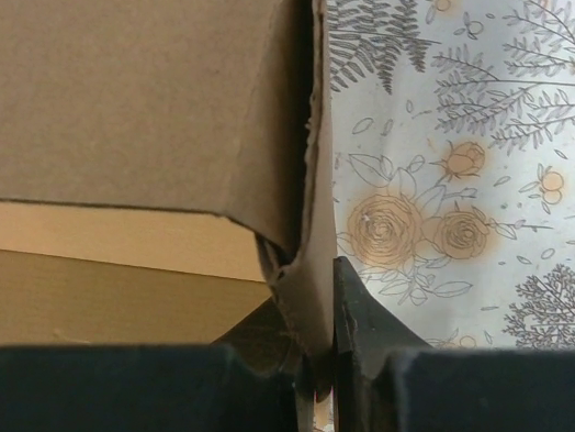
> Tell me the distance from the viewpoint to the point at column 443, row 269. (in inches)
Approximately 9.9 in.
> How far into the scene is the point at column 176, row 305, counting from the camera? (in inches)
Approximately 9.6 in.
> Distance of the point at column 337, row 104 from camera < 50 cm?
Yep.
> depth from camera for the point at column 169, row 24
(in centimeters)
Approximately 6.6 cm.
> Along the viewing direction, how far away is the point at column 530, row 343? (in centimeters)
Approximately 24.7 cm.
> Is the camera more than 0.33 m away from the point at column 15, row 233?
Nope.
